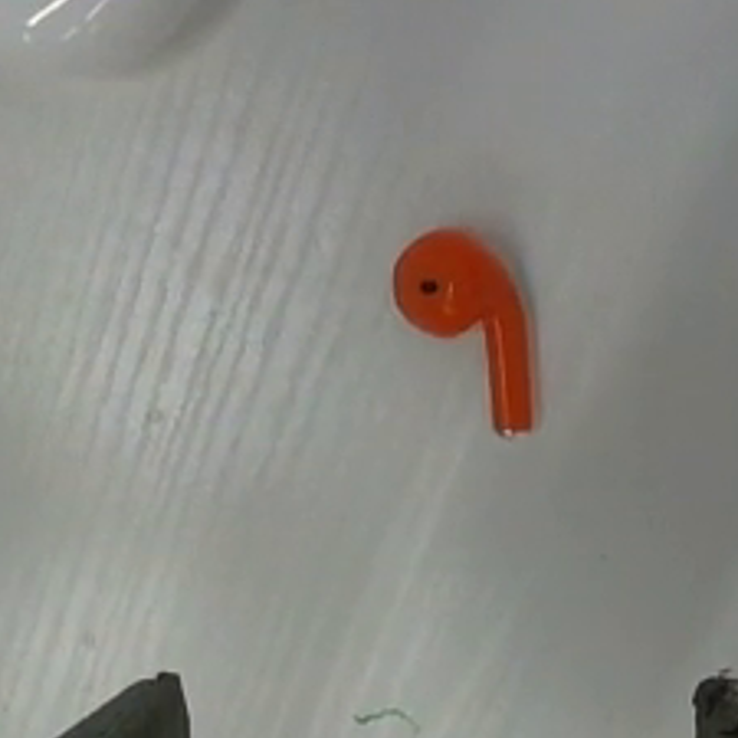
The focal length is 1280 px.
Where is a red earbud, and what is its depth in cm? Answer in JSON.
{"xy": [451, 277], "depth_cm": 18.6}
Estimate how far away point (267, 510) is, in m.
0.21
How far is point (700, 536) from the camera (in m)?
0.20
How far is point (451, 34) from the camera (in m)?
0.18
